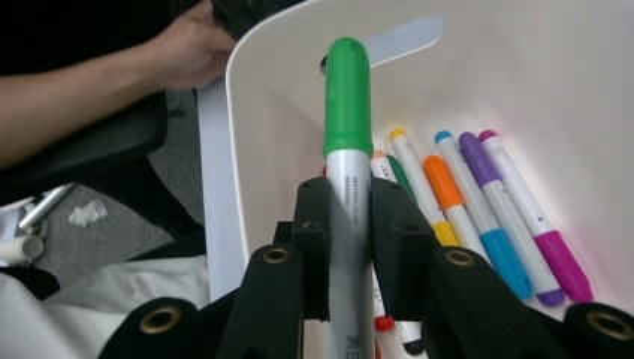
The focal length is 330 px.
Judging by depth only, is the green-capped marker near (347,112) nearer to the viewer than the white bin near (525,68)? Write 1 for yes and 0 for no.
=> 1
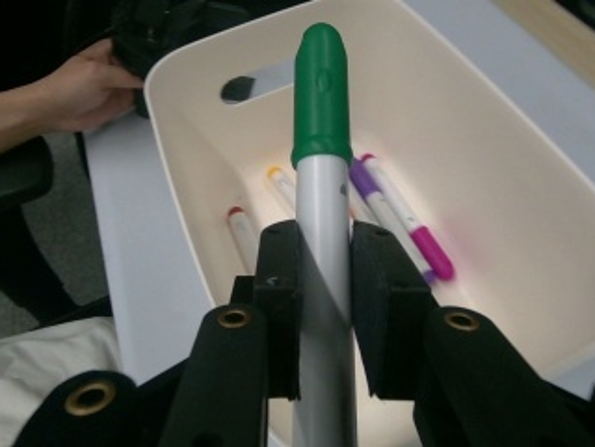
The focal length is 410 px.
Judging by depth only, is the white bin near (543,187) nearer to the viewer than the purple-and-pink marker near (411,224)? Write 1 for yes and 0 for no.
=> 1
